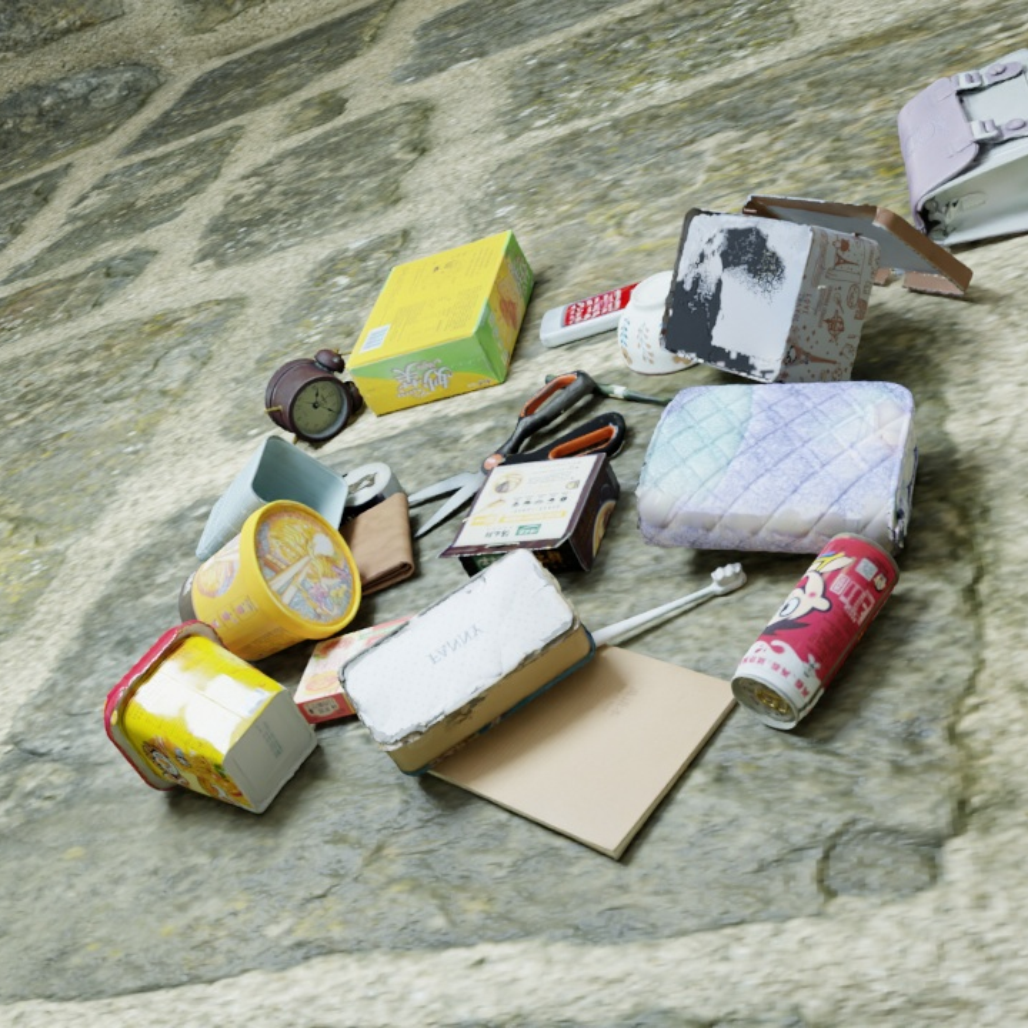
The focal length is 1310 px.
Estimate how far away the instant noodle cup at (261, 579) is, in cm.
109.8
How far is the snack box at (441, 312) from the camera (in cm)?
141.0
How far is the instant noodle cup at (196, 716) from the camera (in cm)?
100.5
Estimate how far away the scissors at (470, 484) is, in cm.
118.8
